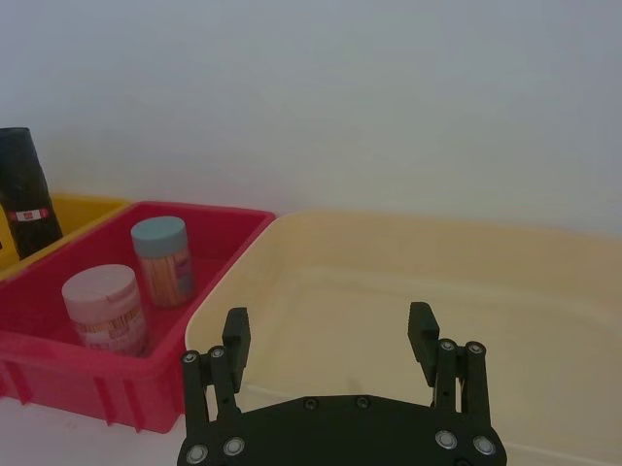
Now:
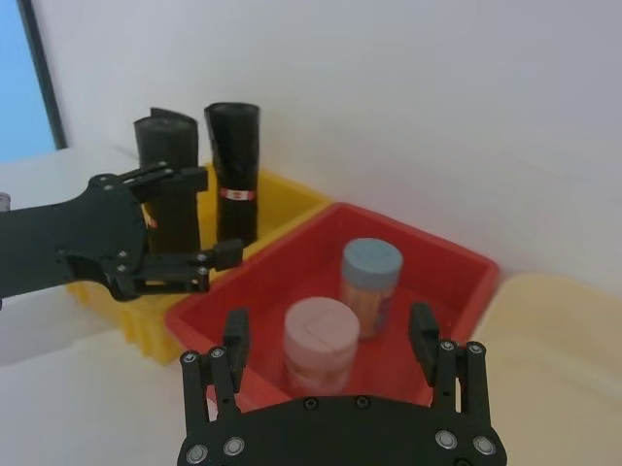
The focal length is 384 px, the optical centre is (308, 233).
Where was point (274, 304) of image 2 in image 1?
hidden
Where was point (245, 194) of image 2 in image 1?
[37, 213]
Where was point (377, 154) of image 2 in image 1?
[155, 150]
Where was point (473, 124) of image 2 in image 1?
[214, 106]
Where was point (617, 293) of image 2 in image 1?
[354, 210]
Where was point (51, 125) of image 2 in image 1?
out of view
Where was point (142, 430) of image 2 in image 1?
out of view
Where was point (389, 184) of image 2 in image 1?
[174, 174]
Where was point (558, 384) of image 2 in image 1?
[338, 293]
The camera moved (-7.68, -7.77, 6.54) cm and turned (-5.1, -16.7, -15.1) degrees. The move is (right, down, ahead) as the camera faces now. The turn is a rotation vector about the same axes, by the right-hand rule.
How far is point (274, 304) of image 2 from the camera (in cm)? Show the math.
Same point in image 1: hidden, so can't triangulate
Depth by eye ≈ 36.1 cm
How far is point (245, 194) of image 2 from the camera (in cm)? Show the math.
Same point in image 1: (37, 213)
Lens distortion: small
Without the rotation = (37, 213) rotated by (5.1, 16.7, 15.1) degrees = (192, 136)
Shift in y = 136 − 194 = -58 px
Pixels from centre = 136 − 233 = -97 px
Depth = (focal length × move down − pixels from centre × move ahead) / shift = (384 × (-7.77) − (-97) × 6.54) / (-58) = (-2983.68 − (-634.38)) / (-58) = -2349.3 / (-58) = 40.5 cm
